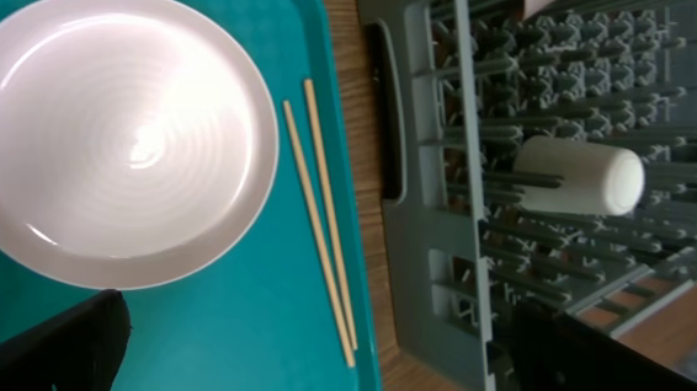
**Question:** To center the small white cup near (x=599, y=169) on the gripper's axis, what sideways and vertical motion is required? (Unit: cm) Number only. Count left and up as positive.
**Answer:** -23.1, -7.1

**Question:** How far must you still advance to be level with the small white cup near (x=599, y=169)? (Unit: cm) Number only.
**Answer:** 22.5

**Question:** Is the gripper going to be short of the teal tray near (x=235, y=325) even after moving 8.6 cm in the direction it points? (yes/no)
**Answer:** yes

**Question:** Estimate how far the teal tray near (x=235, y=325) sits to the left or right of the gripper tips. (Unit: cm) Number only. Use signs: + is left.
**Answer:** 6.4

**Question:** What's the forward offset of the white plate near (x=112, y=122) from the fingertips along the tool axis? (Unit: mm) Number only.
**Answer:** 169

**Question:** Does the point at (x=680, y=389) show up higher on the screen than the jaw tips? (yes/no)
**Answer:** no

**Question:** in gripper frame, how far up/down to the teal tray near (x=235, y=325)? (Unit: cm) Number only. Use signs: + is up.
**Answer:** -16.8

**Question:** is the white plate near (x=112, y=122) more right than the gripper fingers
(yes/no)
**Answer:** no

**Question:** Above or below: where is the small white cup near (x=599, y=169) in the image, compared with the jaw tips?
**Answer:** above

